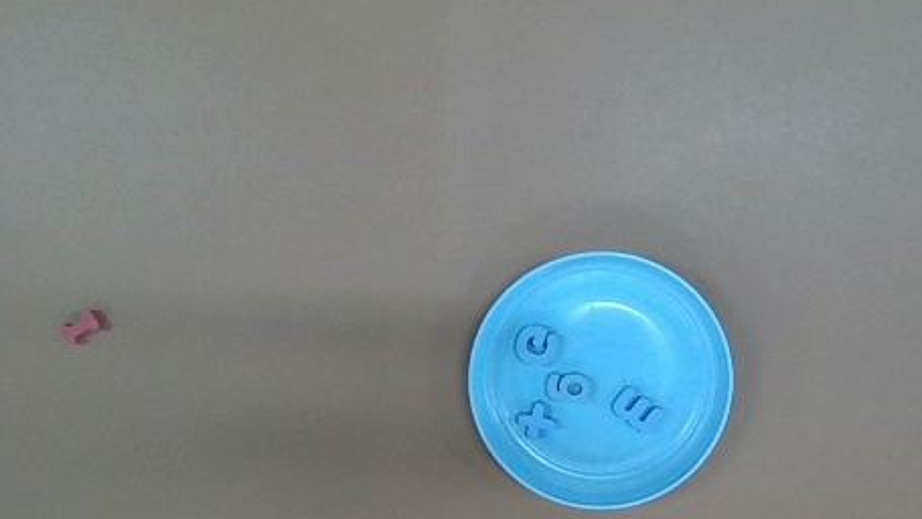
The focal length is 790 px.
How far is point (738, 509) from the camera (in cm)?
62.9
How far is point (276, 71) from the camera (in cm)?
57.7
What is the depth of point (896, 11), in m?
0.555
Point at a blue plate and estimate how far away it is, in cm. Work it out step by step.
Position in the image: (600, 367)
Endpoints: (469, 380), (732, 380)
Span in pixels = 732 - 469 = 263 px
Physical span ~ 19.8 cm
Distance = focal length * physical span / span in pixels = 790 * 19.8 / 263 = 59.5 cm
